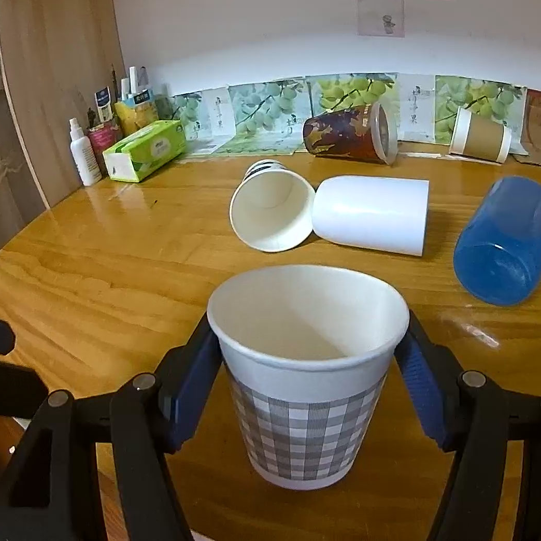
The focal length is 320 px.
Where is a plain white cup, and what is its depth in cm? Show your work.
Pixel: (373, 212)
Endpoints: (312, 203), (427, 219)
Size in the image = sqrt((427 - 312)**2 + (219 - 203)**2) = 116 px
Actual size ~ 8.7 cm
Distance from the camera = focal length * actual size / size in the image = 320 * 8.7 / 116 = 24.0 cm
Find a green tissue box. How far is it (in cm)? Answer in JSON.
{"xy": [145, 150], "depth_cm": 44.4}
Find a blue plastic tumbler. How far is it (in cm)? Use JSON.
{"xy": [505, 241], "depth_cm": 17.0}
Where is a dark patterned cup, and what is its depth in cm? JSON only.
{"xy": [350, 132], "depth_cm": 37.2}
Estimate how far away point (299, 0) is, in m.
0.408
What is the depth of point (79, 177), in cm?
49.2
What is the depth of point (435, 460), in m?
0.119
